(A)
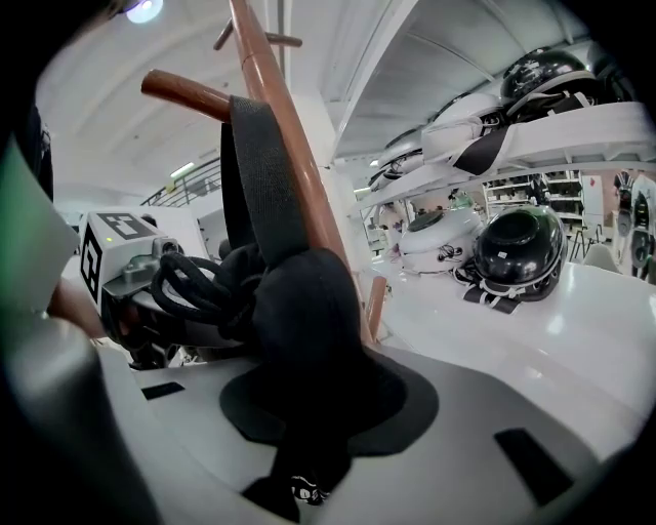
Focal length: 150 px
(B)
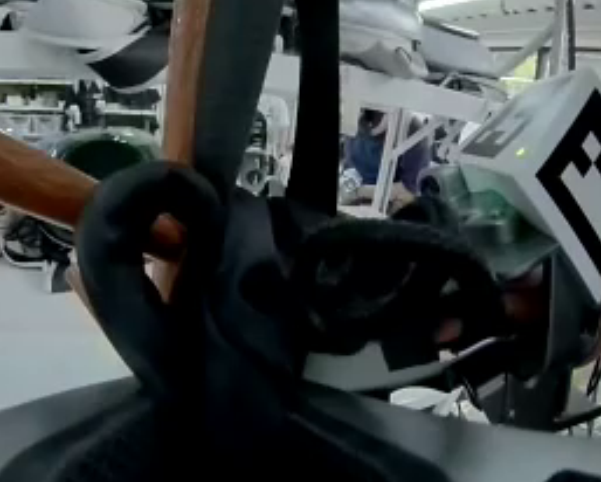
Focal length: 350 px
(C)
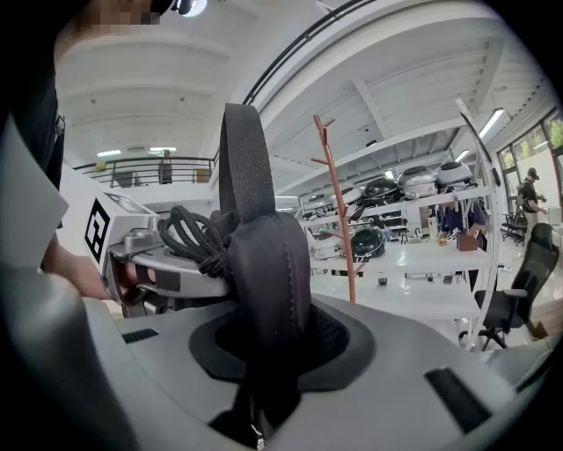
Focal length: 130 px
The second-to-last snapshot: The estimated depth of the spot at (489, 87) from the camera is 796 millimeters.
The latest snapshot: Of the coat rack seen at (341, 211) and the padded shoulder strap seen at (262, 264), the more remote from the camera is the coat rack.
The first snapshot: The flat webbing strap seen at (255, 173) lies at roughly 86 millimeters from the camera.
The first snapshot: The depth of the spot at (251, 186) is 86 millimeters.
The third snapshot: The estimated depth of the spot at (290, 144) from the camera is 2491 millimeters.
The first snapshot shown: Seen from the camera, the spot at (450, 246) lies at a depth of 609 millimeters.
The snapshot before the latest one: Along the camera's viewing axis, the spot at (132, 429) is 75 millimeters out.
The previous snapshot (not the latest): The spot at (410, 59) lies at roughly 575 millimeters from the camera.
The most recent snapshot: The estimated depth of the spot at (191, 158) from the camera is 3707 millimeters.
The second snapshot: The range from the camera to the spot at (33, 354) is 447 millimeters.
